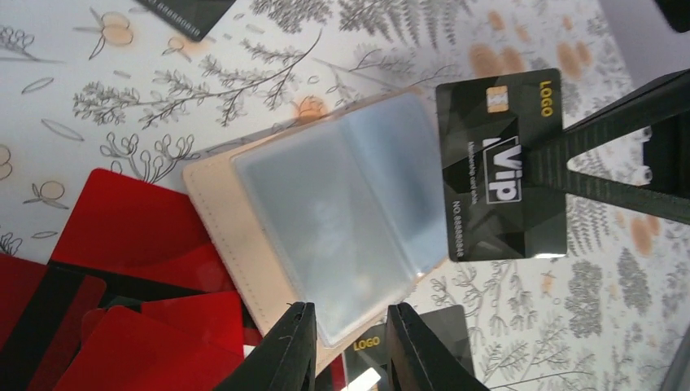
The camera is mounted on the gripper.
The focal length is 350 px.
Prompt: If the black VIP card near (499, 112) were nudged slightly to the right in the image, would the gap between it and the red VIP card near (49, 295) in the photo shrink?
Response: no

Prompt: If the red VIP card near (49, 295) is tapped gently on its right side as the camera sees it, so it shifts a bit, are the black VIP card near (499, 112) and the red VIP card near (49, 295) closer together or further apart afterwards?
Response: further apart

Prompt: If y grows downward from the top of the photo, does the black VIP card near (499, 112) have a smaller y than the red VIP card near (49, 295)?
Response: yes

Prompt: Which of the red VIP card near (49, 295) or the black VIP card near (499, 112) leaves more empty space between itself and the bottom of the image?
Response: the black VIP card

